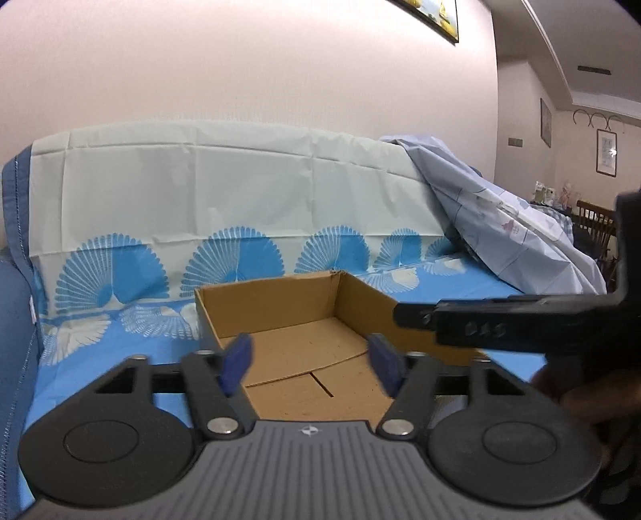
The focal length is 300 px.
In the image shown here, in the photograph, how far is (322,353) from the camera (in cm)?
49.7

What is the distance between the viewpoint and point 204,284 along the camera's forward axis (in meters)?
0.662

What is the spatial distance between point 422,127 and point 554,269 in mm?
870

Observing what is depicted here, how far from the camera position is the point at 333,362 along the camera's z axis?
0.475 m

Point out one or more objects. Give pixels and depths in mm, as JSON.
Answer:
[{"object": "cardboard box", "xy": [305, 316], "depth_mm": 572}]

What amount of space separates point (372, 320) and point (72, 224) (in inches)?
25.15

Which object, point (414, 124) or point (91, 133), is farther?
point (414, 124)

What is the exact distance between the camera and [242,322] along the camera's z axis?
506 millimetres

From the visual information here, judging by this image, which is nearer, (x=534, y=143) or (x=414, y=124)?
(x=414, y=124)

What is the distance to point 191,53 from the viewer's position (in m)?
0.639

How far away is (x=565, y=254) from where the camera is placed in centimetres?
81.0

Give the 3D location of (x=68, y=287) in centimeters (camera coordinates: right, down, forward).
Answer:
(-51.0, 3.9, 47.2)

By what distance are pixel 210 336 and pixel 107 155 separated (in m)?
0.472

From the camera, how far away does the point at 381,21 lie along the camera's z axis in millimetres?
946

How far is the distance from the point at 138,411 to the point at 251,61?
0.970 metres

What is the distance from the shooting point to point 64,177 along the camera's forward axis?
0.447 metres

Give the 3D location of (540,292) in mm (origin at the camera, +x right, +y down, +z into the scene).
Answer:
(795, 82, 816)

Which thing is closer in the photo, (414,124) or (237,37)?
(237,37)
